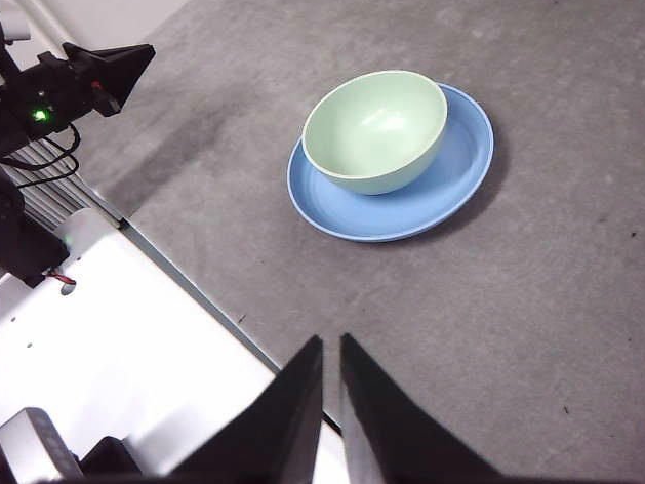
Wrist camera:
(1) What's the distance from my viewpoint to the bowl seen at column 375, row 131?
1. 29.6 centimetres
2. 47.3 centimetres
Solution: 2.
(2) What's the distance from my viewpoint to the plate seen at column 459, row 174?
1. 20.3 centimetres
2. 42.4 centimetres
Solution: 2.
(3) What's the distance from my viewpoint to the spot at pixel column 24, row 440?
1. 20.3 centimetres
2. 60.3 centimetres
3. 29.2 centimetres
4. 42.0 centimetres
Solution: 3.
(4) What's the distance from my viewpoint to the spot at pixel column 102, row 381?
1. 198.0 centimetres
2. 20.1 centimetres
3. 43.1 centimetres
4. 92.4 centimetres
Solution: 3.
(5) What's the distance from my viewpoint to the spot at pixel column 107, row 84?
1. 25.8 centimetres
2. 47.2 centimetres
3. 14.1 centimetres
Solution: 2.
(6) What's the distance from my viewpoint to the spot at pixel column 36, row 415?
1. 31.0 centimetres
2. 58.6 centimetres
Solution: 1.
